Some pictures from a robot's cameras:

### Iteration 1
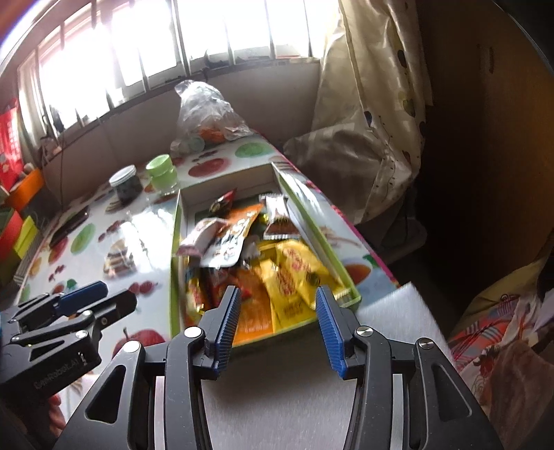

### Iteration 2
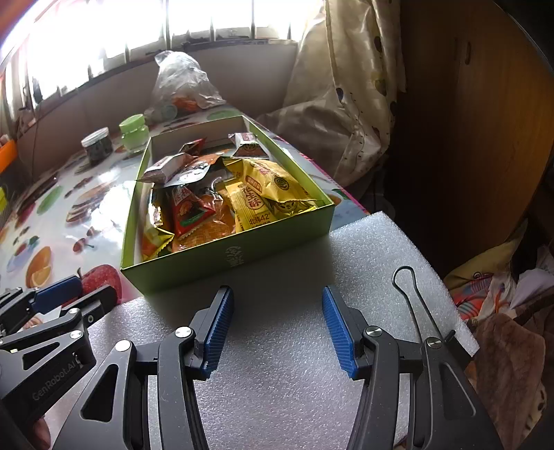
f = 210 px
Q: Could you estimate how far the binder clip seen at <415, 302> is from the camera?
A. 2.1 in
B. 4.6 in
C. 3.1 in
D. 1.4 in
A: B
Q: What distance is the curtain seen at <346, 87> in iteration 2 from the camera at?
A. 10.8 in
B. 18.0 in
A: B
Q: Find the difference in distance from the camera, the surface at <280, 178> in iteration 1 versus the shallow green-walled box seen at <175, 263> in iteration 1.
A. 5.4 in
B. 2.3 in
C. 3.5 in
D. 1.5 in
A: C
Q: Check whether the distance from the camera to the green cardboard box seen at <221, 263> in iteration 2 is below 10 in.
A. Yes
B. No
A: A
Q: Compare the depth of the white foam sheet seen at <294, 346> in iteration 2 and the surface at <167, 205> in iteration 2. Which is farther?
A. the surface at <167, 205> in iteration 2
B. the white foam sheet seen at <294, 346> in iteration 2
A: A
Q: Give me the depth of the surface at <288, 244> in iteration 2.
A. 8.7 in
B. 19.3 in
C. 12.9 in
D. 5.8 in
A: D
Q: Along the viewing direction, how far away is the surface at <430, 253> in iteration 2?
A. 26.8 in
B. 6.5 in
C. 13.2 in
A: A
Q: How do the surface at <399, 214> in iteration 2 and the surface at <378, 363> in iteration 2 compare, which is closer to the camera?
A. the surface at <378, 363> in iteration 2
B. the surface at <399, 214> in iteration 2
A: A
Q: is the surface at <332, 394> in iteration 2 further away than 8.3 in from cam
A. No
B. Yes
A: A
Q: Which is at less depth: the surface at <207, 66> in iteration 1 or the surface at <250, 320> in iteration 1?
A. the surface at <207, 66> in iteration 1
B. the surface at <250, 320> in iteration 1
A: B
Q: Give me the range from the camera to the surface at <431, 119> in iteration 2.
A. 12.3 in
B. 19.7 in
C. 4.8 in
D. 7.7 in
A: B
